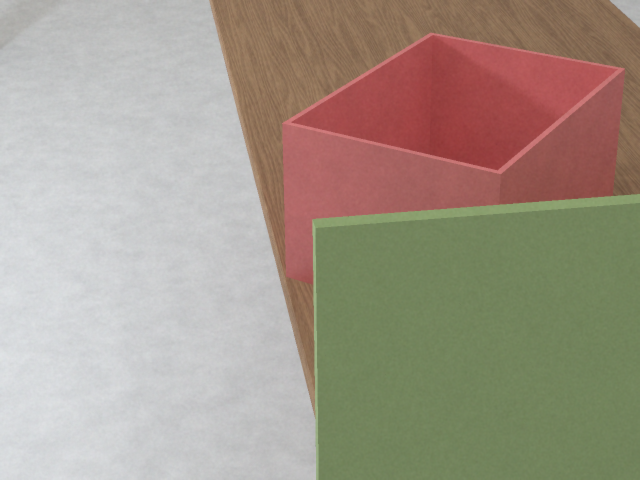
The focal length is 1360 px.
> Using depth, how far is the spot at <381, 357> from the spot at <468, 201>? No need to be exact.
0.3 meters
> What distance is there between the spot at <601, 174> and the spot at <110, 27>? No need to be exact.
3.3 meters
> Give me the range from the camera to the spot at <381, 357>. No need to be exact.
1.4 meters
